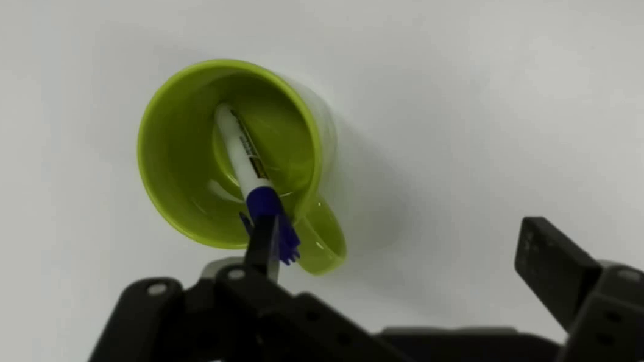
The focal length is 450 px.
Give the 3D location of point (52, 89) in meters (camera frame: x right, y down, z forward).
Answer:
(-0.183, -0.062, 0.302)

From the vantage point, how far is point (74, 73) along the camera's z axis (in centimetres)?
29.8

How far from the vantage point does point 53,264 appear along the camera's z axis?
0.326m

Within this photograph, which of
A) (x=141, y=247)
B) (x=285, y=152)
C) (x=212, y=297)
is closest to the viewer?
(x=212, y=297)

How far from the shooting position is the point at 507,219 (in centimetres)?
28.4

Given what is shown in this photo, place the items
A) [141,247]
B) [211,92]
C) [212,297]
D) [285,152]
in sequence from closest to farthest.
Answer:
[212,297] < [211,92] < [285,152] < [141,247]

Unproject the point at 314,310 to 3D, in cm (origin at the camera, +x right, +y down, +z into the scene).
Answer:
(-0.2, 2.7, 9.4)

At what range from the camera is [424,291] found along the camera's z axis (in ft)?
0.980

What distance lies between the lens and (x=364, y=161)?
0.943 feet

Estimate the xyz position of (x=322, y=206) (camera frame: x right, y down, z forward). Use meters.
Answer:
(0.000, 0.017, 0.294)

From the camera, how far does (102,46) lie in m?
0.293

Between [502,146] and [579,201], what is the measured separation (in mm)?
58

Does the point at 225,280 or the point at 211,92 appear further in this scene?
the point at 211,92

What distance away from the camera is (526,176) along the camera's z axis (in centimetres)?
27.9

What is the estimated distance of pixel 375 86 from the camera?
279 mm

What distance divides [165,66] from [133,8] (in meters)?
0.041

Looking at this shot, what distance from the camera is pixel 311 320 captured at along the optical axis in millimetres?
91

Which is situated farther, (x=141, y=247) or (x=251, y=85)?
(x=141, y=247)

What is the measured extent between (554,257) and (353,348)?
0.275ft

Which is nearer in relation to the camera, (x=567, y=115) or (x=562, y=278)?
(x=562, y=278)

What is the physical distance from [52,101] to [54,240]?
100mm

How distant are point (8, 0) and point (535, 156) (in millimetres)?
356

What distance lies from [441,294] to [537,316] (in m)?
0.063
